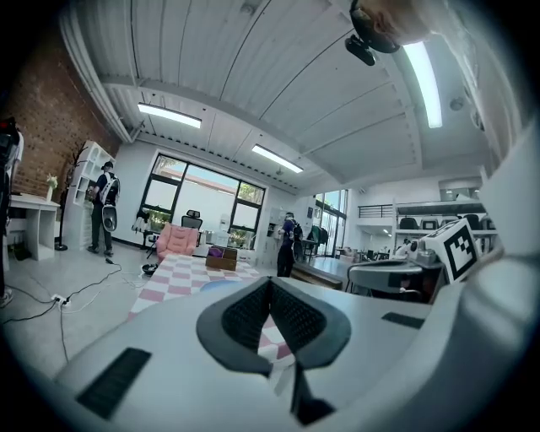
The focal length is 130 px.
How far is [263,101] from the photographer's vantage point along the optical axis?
1540 mm

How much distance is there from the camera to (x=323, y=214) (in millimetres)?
5454

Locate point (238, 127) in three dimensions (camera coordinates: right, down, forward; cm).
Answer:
(-60.9, -172.7, 218.4)

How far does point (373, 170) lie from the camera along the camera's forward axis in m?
2.462

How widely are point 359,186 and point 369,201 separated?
11.166 ft

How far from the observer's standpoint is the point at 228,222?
3.331 meters

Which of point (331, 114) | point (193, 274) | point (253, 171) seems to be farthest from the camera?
point (253, 171)

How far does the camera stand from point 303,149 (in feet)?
7.864

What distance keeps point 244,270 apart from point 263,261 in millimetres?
2987

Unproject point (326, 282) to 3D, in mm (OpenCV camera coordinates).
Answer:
(1354, 1601, 2691)

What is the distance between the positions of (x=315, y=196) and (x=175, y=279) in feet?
18.446

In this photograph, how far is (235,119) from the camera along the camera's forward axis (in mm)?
1718

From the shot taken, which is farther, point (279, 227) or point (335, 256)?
point (335, 256)

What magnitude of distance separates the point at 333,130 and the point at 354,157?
0.913 meters

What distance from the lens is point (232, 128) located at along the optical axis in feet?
7.286

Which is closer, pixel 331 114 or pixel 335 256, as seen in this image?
pixel 331 114

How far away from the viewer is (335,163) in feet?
8.864

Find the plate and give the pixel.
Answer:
(221,285)
